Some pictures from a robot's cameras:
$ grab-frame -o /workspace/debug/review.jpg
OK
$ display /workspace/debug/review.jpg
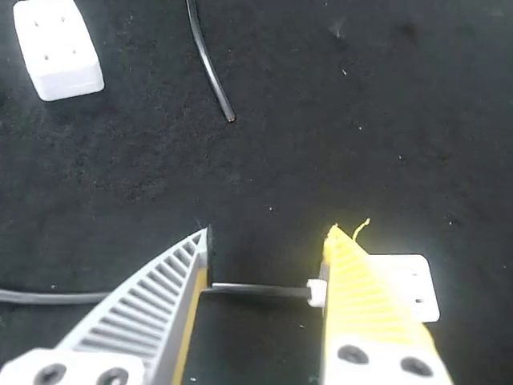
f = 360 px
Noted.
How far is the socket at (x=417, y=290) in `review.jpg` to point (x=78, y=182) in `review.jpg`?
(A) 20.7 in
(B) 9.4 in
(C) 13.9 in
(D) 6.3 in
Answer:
D
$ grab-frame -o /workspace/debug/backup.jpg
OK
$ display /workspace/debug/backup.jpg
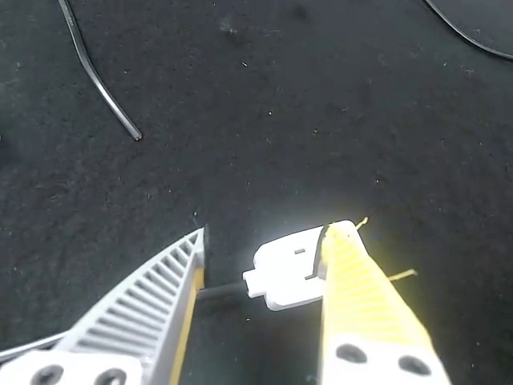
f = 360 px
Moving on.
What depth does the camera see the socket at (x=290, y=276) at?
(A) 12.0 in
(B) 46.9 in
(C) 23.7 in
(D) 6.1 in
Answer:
D
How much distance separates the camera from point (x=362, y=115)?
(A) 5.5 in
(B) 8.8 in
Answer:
B
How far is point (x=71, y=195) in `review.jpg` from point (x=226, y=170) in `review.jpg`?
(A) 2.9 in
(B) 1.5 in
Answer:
A
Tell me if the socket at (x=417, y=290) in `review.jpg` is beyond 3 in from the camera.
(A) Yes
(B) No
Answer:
A
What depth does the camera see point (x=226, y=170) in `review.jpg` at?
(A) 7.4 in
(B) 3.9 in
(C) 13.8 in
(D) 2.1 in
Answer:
A
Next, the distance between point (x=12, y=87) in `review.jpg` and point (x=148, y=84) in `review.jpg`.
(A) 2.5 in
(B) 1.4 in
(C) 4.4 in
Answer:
A
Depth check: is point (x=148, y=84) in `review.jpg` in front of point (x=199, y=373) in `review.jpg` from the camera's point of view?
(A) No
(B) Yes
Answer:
A
